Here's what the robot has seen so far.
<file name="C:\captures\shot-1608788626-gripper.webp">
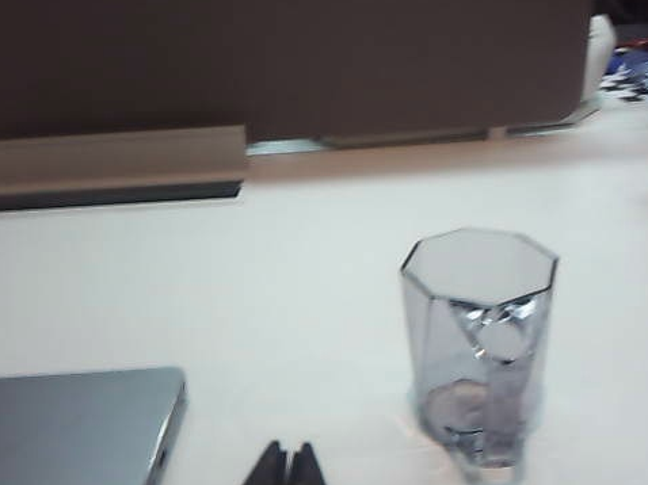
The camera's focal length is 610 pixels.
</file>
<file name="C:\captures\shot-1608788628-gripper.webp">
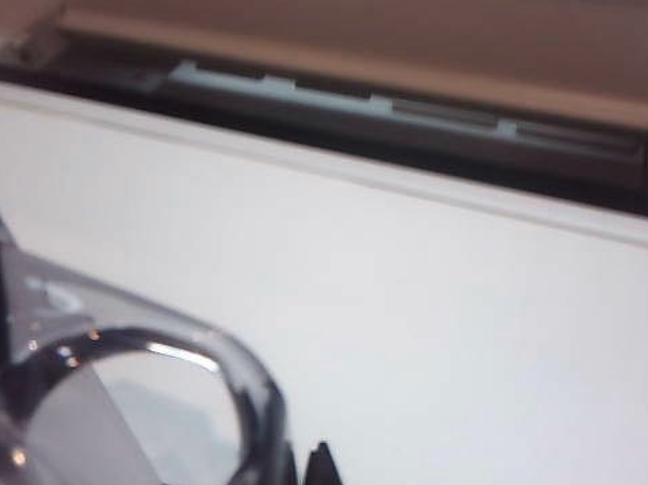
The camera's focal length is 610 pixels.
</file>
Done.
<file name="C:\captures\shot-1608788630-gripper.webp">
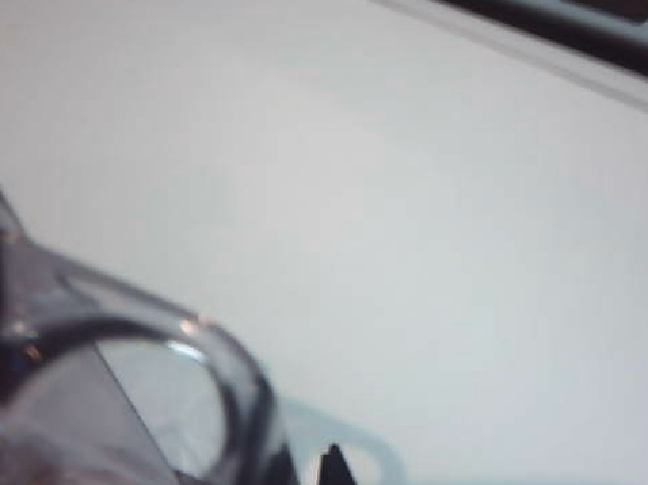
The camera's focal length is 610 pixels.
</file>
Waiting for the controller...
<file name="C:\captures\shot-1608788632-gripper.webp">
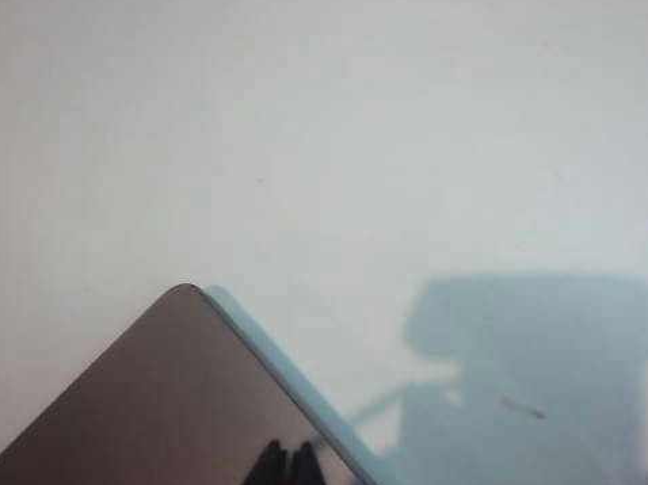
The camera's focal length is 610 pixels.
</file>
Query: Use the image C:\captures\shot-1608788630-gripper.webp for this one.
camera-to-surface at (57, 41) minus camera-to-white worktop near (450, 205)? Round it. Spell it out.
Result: Twelve centimetres
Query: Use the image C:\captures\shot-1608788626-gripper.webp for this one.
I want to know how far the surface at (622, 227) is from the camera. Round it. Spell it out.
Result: Fifty-five centimetres
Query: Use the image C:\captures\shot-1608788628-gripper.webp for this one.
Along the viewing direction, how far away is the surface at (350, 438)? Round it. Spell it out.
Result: Nineteen centimetres
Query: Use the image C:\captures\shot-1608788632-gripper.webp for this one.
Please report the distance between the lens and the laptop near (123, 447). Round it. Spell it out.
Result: Twenty-one centimetres
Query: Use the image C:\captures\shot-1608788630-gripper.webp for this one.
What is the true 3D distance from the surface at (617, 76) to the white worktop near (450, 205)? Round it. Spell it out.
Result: Nine centimetres
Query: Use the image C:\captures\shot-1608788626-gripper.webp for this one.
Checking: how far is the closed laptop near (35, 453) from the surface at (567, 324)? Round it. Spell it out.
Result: Thirty-four centimetres
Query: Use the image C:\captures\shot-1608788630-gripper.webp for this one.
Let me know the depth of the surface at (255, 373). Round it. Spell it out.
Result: Seventeen centimetres
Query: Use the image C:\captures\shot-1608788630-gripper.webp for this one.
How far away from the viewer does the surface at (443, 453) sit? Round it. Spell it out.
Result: Fifteen centimetres
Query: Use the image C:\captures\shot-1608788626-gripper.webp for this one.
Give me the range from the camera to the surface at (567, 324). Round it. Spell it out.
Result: Forty-three centimetres
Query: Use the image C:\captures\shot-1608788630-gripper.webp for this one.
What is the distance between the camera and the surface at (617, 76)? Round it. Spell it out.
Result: Twenty-three centimetres
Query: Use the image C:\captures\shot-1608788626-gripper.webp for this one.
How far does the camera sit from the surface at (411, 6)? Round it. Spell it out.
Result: Sixty-nine centimetres
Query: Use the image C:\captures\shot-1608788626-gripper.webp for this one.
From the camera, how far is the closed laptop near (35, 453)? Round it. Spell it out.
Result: Thirty-five centimetres
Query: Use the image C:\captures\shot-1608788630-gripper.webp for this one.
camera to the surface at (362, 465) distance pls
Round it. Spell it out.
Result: Fifteen centimetres
